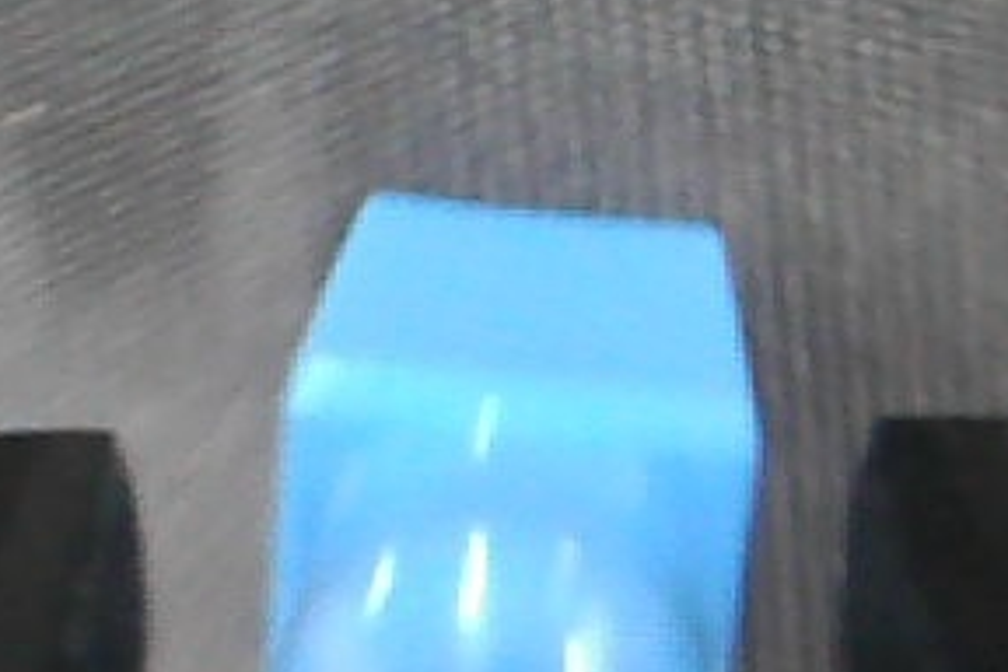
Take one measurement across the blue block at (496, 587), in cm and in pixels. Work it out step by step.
Actual size ~ 2.9 cm
Opposite edges: (276, 567), (740, 611)
Apparent size = sqrt((740 - 276)**2 + (611 - 567)**2) = 466 px
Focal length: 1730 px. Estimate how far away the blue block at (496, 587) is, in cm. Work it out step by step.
Distance from the camera = focal length * actual size / apparent size = 1730 * 2.9 / 466 = 10.8 cm
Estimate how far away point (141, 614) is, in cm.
11.6
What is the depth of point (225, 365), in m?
0.15
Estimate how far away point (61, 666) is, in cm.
9.9
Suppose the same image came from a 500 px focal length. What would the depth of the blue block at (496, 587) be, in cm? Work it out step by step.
Distance from the camera = focal length * actual size / apparent size = 500 * 2.9 / 466 = 3.1 cm
